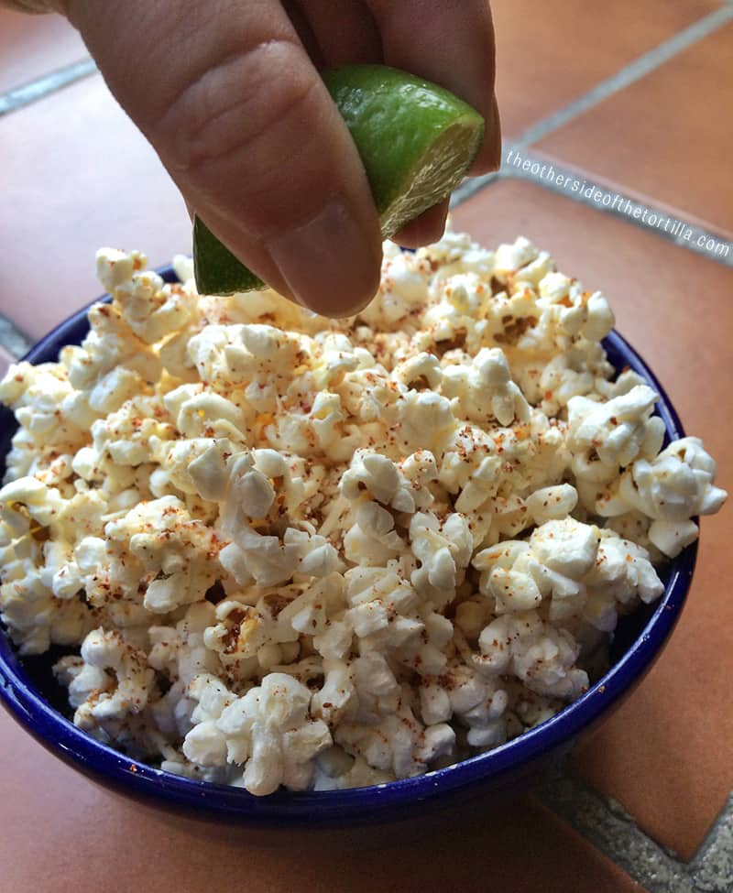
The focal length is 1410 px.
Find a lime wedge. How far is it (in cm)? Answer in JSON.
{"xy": [388, 150], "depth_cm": 19.2}
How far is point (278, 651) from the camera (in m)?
0.224
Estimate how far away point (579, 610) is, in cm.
22.6
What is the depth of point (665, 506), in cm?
22.9
